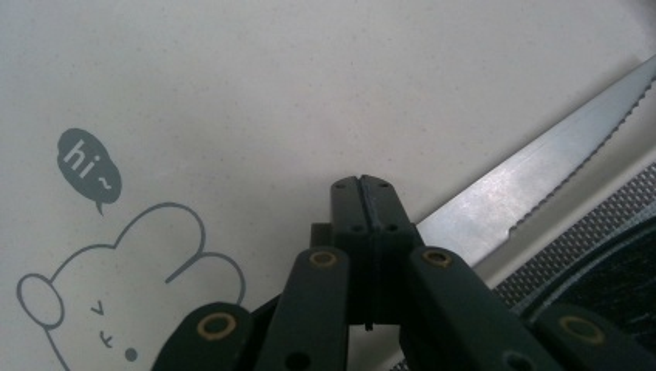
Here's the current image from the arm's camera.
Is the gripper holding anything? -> No, its closed fingers don't appear to be holding anything.
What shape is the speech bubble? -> Oval with a small pointed tail
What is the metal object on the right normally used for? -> Cutting food
How far back from the lens is the point at [147, 252], in cm? -> ~11.9 cm
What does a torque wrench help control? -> How tightly a bolt is fastened
